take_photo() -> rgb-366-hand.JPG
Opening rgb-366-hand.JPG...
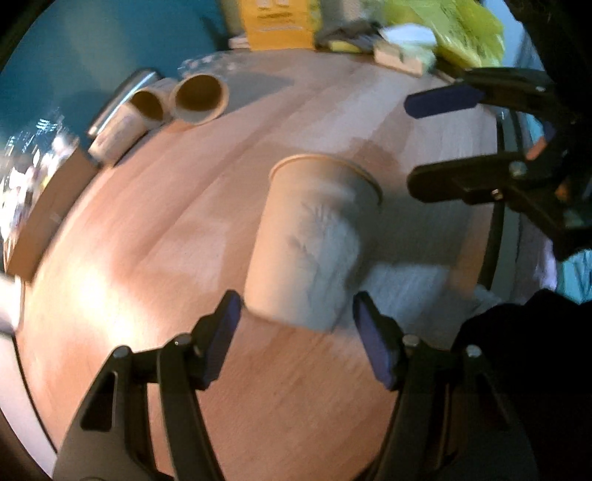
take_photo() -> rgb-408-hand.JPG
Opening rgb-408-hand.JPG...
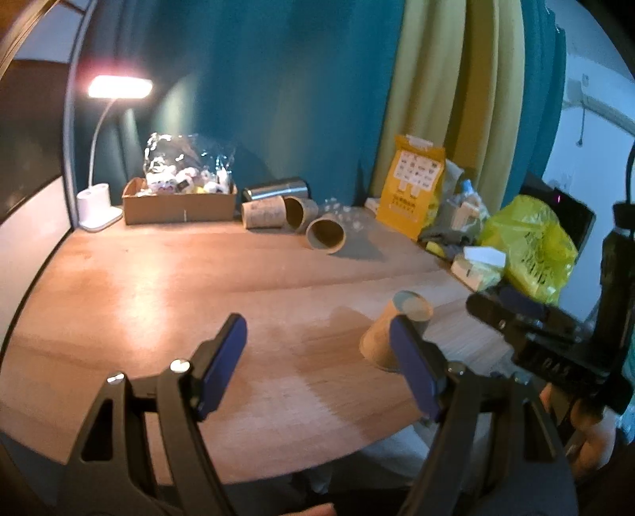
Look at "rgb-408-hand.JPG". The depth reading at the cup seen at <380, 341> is 27.5cm.
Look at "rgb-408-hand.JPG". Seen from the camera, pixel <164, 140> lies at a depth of 43.6cm.
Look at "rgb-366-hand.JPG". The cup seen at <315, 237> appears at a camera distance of 10.1cm.
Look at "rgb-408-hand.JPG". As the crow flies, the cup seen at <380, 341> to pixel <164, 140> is 59.1cm.
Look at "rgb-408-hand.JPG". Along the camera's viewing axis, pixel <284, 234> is 53.4cm out.
